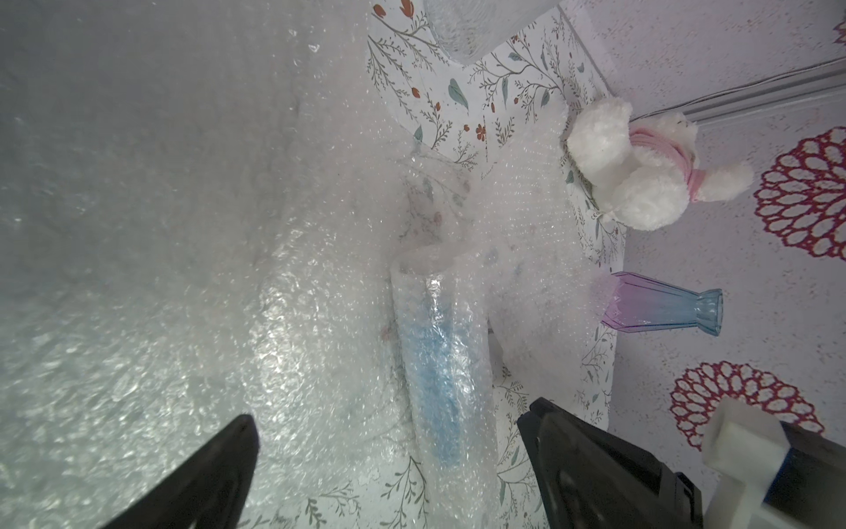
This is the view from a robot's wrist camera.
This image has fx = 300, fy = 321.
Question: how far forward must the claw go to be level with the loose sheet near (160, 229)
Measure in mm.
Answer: 79 mm

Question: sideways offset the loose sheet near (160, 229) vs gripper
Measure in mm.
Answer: left by 123 mm

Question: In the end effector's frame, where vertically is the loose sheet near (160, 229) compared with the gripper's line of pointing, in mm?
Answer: up by 34 mm

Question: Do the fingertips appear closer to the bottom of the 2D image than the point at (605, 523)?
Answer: no

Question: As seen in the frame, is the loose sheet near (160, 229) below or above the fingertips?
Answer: above

